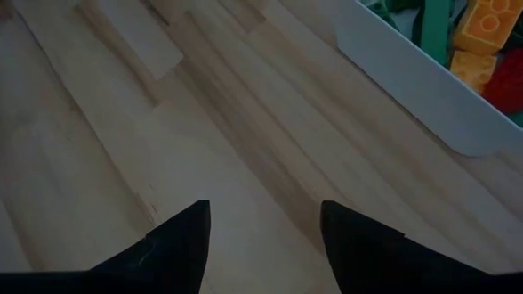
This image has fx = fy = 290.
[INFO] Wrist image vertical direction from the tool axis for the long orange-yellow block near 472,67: up
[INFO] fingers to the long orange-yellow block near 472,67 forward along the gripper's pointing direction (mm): 153
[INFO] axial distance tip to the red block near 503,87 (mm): 131
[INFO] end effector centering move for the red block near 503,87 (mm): 190 right / 32 up
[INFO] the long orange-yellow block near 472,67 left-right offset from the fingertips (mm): 180 right
